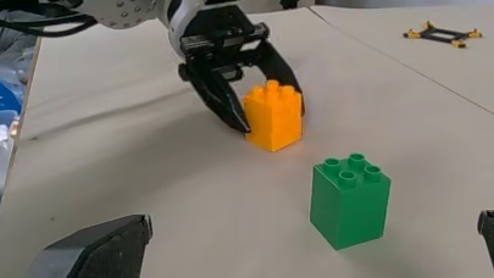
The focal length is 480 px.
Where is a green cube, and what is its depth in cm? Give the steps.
Position in the image: (349, 198)
Edges: (346, 246), (353, 154)
Apparent size = √((353 − 346)² + (246 − 154)²) = 92 px
Actual size ≈ 5.2 cm
Distance from the camera = focal length × actual size / apparent size = 480 × 5.2 / 92 = 27.1 cm
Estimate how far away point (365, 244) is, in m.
0.274
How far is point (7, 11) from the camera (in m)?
0.329
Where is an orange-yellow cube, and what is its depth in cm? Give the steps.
Position in the image: (273, 106)
Edges: (273, 81), (273, 150)
Apparent size = 150 − 81 = 69 px
Actual size ≈ 5.1 cm
Distance from the camera = focal length × actual size / apparent size = 480 × 5.1 / 69 = 35.5 cm
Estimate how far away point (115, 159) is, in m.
0.344
